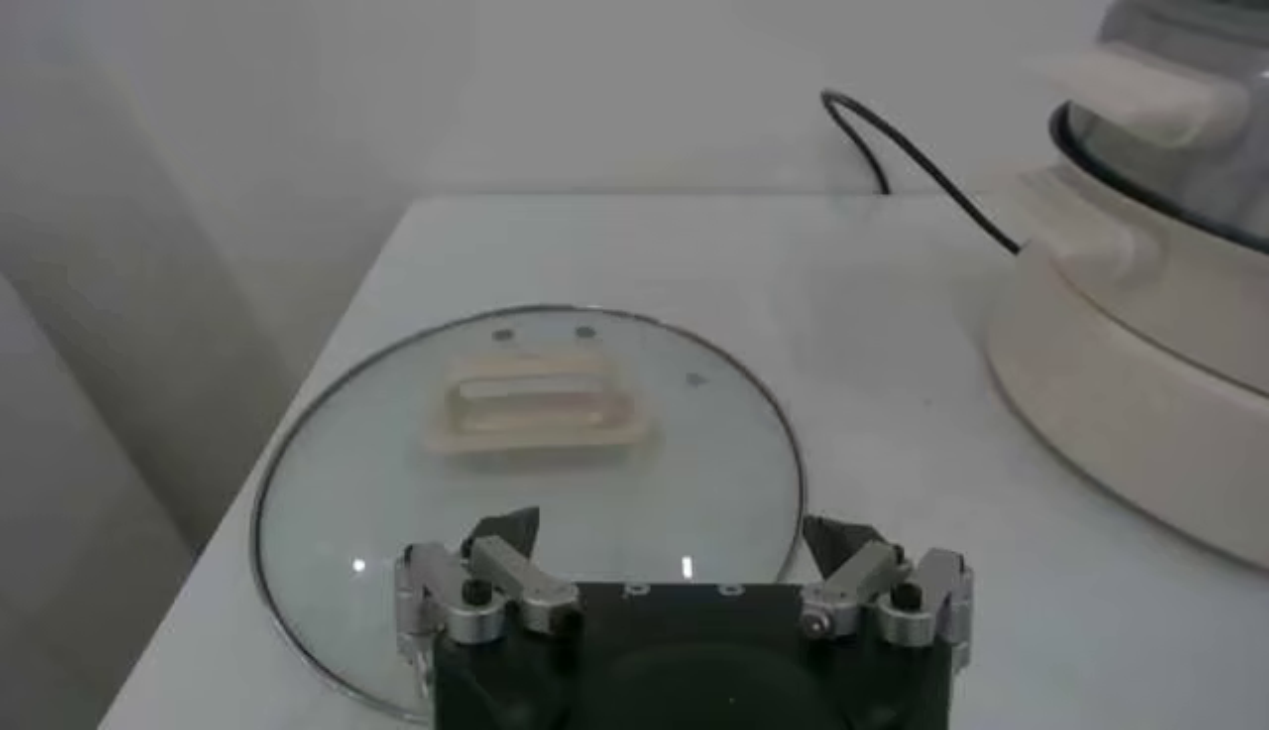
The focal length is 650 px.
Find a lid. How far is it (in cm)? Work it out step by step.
Position in the image: (576, 411)
Edges: (258, 587), (767, 390)
Size in the image = sqrt((767 - 258)^2 + (587 - 390)^2) = 546 px
Actual size: about 28.3 cm
Distance = focal length * actual size / size in the image = 650 * 28.3 / 546 = 33.7 cm
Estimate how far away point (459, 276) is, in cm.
50.3
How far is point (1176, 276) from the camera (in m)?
0.279
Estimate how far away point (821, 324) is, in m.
0.462
